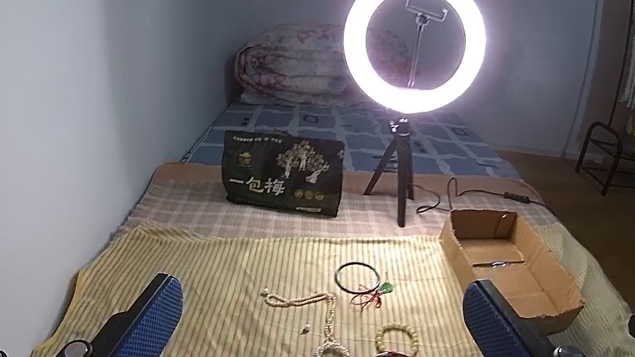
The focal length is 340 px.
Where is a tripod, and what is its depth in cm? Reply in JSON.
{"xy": [399, 146], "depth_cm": 63.9}
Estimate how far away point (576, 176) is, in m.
1.739
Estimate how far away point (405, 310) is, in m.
0.453
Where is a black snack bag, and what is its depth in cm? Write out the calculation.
Location: (279, 171)
Edges: (221, 163), (341, 179)
Size in pixels = √((341 - 221)² + (179 - 163)²) = 121 px
Actual size ≈ 23.7 cm
Distance = focal length × actual size / size in pixels = 340 × 23.7 / 121 = 66.6 cm
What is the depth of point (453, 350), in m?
0.389
